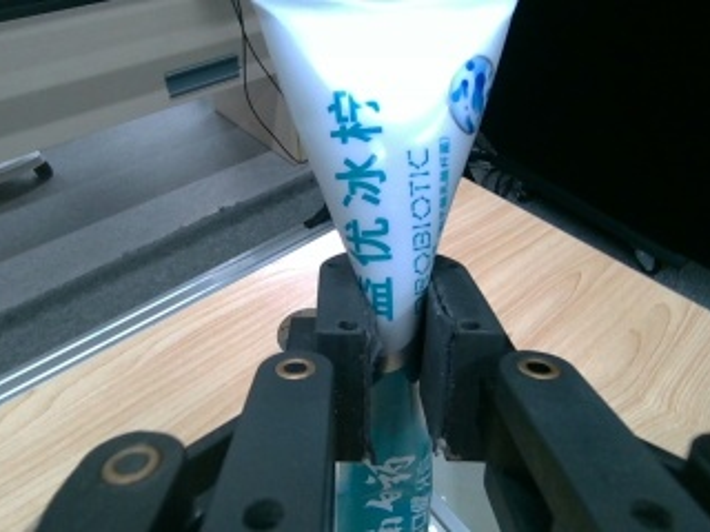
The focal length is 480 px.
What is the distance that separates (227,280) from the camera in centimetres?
120.5

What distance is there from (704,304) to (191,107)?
6.104 ft

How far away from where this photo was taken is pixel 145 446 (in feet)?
0.193

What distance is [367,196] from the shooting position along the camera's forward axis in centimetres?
7.8

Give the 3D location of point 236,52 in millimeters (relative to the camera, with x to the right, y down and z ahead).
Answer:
(-327, -588, 1307)

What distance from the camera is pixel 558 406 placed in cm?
6.4

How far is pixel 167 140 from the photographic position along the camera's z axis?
1741mm

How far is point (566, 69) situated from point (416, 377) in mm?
1337

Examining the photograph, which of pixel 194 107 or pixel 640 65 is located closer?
pixel 640 65

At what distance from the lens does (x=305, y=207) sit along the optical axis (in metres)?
1.463

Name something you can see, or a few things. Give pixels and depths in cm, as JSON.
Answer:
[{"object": "white soft tube", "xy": [391, 142], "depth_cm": 7.4}]

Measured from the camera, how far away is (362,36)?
68 millimetres

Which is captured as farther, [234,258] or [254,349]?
[234,258]

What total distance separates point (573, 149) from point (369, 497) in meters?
1.397

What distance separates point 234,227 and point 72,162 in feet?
2.349

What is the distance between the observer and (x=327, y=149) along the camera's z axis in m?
0.076

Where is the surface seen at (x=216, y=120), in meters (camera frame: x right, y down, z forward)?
(-0.542, -0.567, 1.858)

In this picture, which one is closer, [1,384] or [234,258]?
[1,384]
